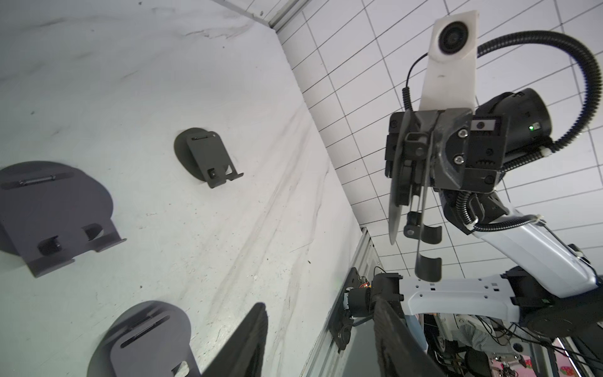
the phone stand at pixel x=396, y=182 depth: 15 centimetres
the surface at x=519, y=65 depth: 49 centimetres
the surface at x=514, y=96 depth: 23 centimetres
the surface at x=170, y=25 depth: 36 centimetres
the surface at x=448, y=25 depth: 18 centimetres
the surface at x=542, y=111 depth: 21 centimetres
